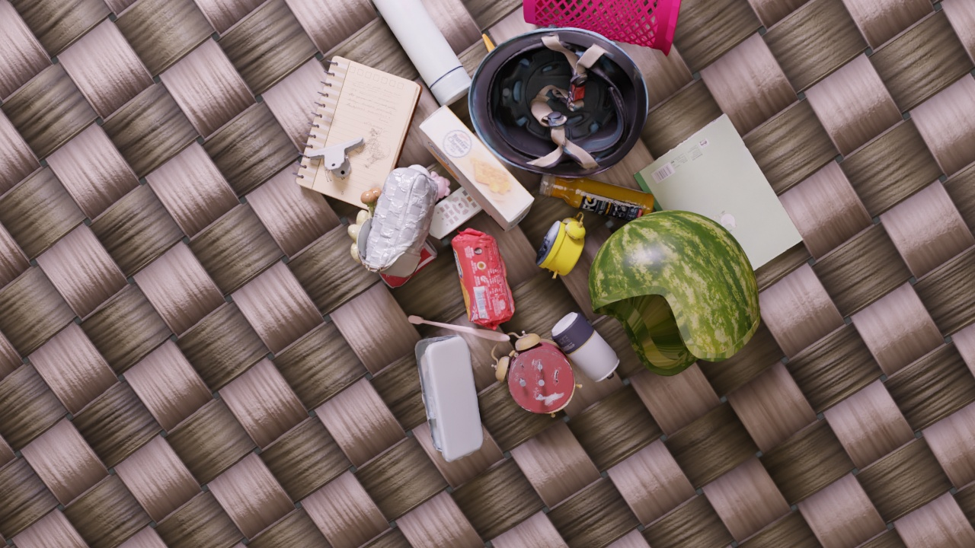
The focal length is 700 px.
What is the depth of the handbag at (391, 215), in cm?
110.7
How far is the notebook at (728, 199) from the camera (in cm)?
117.7
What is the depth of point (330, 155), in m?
1.126
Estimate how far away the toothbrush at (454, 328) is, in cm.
119.8
